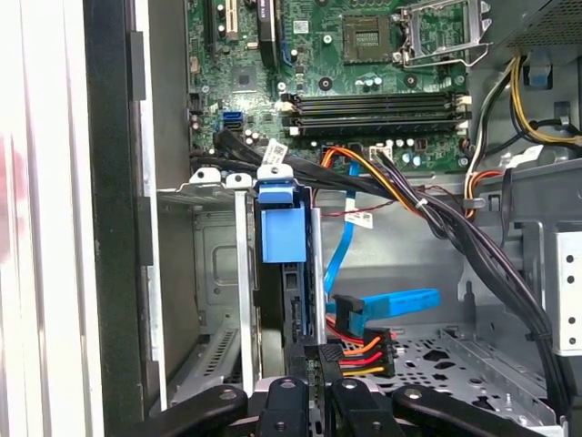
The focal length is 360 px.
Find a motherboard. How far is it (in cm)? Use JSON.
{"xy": [312, 75], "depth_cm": 31.5}
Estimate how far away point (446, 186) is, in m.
0.322
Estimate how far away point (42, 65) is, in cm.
33.2
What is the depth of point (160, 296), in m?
0.167
